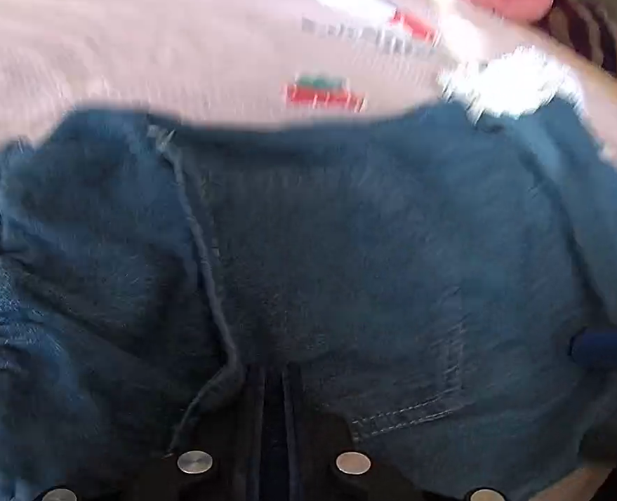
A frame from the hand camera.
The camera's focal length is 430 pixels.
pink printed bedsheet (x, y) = (127, 38)
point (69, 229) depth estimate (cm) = 11.2
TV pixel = TV not found
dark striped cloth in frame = Yes
